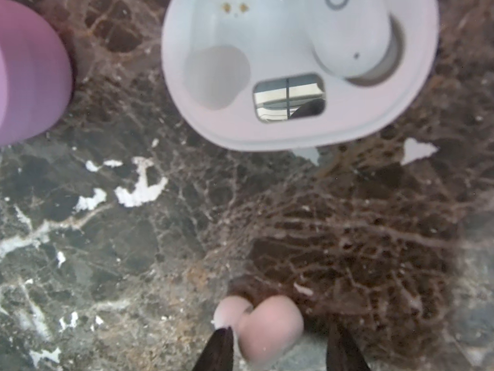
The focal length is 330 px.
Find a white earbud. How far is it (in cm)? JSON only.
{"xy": [344, 8], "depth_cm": 5.7}
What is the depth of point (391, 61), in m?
0.064
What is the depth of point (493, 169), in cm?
7.9
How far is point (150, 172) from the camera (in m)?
0.106
